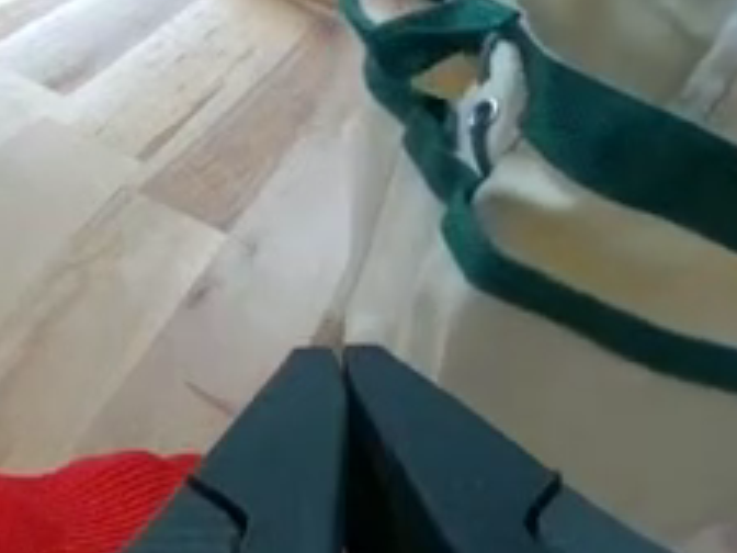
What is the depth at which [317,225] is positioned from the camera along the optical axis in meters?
0.436

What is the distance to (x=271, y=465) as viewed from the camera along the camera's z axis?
0.254ft

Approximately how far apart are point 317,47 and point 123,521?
16.53 inches

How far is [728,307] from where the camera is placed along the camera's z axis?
24.8 cm

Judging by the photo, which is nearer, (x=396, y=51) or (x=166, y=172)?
(x=396, y=51)

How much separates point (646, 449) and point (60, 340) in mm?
172

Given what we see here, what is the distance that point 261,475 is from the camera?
0.249 ft

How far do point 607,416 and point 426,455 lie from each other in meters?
0.183

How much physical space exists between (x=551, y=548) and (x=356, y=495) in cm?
2.5

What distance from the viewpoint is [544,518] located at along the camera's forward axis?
2.82 inches

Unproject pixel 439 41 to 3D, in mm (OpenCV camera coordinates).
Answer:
(16, -56, 257)

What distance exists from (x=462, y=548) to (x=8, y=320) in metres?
0.279

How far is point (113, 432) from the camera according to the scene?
302 mm

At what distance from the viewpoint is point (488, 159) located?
24.7 cm

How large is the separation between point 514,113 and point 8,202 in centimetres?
20.2

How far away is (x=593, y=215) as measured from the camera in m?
0.240

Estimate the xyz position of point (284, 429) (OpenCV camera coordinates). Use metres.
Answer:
(-0.007, 0.012, 0.084)

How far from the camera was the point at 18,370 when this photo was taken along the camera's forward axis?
0.306 metres

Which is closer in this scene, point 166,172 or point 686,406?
point 686,406

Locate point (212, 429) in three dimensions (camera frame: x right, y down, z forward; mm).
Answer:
(-48, 46, 320)
